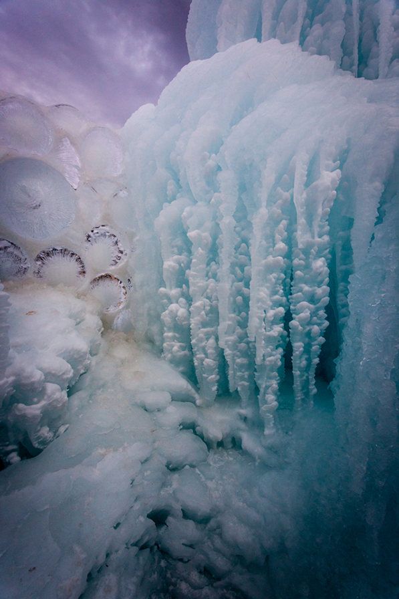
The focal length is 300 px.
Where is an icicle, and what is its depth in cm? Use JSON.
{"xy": [269, 291], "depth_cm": 134.9}
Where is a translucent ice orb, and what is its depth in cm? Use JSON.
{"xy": [102, 152], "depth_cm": 172.2}
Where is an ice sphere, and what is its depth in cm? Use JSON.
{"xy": [59, 266], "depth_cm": 172.0}
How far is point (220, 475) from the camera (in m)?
1.49
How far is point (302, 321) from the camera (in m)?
1.35
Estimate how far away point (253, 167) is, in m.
1.36
